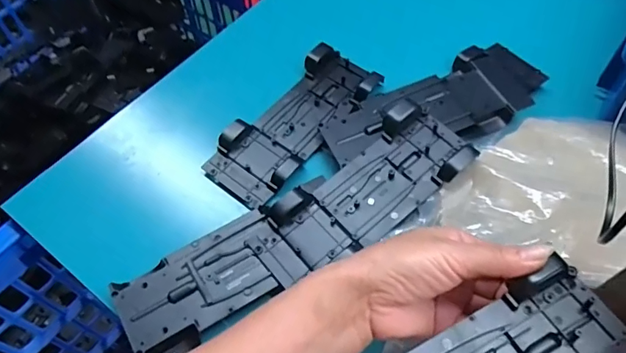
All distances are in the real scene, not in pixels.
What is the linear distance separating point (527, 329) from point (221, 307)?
0.206m

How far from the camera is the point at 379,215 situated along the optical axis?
0.375 m

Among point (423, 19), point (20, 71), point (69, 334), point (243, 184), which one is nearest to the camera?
point (243, 184)

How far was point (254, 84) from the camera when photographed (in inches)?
23.25

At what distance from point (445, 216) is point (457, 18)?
52.8 centimetres

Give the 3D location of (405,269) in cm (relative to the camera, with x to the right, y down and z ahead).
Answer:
(5.3, 5.4, 26.8)

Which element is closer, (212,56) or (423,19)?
(212,56)

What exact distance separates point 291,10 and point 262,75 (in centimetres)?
9.6

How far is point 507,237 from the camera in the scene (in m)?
0.340

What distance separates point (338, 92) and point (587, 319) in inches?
11.65

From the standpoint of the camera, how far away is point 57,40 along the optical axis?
90.2 centimetres

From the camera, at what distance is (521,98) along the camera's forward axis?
1.440 feet

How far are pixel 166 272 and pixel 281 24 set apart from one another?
0.371 m

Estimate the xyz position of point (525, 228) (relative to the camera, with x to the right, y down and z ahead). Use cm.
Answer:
(15.5, 3.8, 34.0)

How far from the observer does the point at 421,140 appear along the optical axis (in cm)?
40.1

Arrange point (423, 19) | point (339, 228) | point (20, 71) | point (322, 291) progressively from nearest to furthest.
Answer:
point (322, 291) → point (339, 228) → point (423, 19) → point (20, 71)

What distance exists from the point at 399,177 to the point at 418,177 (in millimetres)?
15

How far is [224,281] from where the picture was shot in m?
0.356

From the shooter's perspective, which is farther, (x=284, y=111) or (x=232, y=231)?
(x=284, y=111)

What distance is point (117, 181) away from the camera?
0.434 metres

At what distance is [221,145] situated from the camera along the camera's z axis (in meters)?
0.431

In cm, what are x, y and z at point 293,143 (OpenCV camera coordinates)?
(-1.9, -3.1, 44.2)
